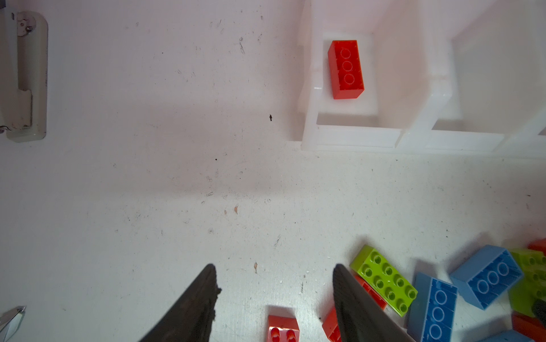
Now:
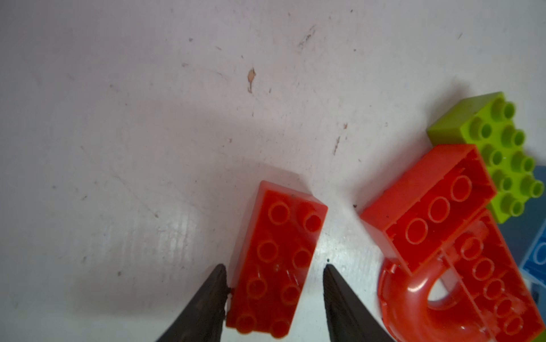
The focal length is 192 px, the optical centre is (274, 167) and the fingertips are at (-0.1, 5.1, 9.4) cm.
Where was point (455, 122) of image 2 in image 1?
[357, 265]
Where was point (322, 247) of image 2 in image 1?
out of view
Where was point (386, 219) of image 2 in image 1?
[329, 330]
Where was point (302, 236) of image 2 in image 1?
out of view
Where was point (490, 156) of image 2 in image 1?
[376, 284]
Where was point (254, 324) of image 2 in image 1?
out of view
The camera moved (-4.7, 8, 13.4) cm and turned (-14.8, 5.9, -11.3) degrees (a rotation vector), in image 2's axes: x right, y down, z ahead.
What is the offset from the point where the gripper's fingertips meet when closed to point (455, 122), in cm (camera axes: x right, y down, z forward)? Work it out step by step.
Match in image 1: (357, 265)
Lens distortion: small
Without the rotation = (357, 265) rotated by (14.8, -5.9, 11.3) degrees = (314, 217)
Parallax in x = 314 - 455 = -141 px
Pixels from centre = 314 - 274 = 40 px
Depth = (focal length * move right - pixels from centre * move ahead) / parallax = (192 * (-4.7) - 40 * 13.4) / (-141) = (-902.4 - 536) / (-141) = -1438.4 / (-141) = 10.2 cm
Right of the camera = (x - centre x) * depth / focal length = (455 - 274) * 10.2 / 192 = 9.6 cm
Down from the camera = (y - centre y) * depth / focal length = (122 - 167) * 10.2 / 192 = -2.4 cm
From the fingertips = (right, down, depth) - fingertips = (9.6, -2.4, 10.2) - (-0.1, 5.1, 9.4) = (9.7, -7.5, 0.8) cm
Would closing now pinch that exact spot? no
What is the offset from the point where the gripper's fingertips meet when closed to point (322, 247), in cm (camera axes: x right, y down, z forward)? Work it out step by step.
Match in image 1: out of view, so can't triangulate
Depth ~ 11.4 cm
Right of the camera ~ 2.8 cm
Down from the camera ~ 4.4 cm
From the fingertips = (right, down, depth) - fingertips = (2.8, 4.4, 11.4) - (-0.1, 5.1, 9.4) = (2.9, -0.7, 2.0) cm
Would closing now pinch that exact spot? no
